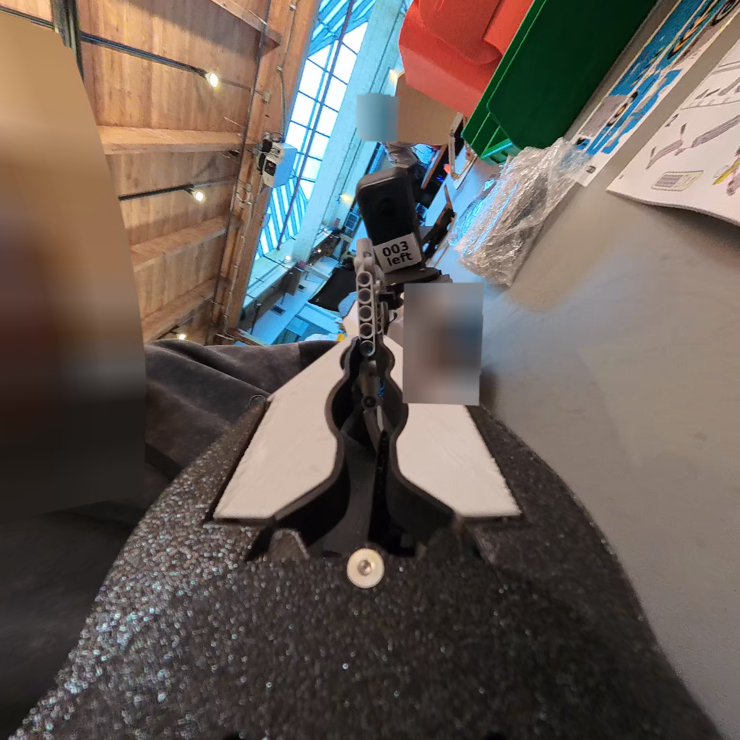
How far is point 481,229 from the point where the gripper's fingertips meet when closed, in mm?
275

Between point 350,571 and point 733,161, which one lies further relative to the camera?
point 733,161

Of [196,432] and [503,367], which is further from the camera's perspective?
[196,432]

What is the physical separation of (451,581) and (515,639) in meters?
0.010

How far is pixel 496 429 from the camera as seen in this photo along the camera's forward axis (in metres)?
0.084

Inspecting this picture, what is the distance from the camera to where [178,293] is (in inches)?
190.38

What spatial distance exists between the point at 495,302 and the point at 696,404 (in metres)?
0.231

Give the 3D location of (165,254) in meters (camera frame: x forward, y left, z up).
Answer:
(3.827, 2.525, 1.423)

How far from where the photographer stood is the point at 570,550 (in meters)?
0.058

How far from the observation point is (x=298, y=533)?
0.062 meters

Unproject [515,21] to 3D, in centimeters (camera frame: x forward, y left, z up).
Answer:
(48.7, -22.9, 54.6)

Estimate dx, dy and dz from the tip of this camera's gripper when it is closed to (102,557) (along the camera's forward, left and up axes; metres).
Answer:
(0.101, 0.217, -0.168)

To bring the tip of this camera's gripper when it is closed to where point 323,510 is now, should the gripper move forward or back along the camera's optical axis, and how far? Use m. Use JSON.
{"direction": "back", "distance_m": 0.082}

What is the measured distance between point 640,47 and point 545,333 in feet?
1.087

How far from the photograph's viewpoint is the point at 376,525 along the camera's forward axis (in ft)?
0.847

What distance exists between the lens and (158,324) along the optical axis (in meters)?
4.456

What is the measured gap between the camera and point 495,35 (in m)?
0.498

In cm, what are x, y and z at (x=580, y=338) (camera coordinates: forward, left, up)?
(19.5, -13.2, 2.0)

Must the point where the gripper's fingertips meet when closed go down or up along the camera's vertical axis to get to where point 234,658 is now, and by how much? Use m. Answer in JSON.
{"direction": "down", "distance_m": 0.054}

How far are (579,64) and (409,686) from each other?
0.541 metres

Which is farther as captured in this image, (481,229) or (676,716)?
(481,229)

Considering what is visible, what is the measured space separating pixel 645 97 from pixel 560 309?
205 millimetres

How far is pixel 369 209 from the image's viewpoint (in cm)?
25.9

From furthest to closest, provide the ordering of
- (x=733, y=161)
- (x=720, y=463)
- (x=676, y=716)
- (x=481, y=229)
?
(x=481, y=229)
(x=733, y=161)
(x=720, y=463)
(x=676, y=716)

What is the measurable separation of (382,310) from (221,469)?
0.390 ft

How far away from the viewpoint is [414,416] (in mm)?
88

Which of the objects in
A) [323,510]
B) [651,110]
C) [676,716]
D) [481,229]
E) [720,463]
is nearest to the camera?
[676,716]
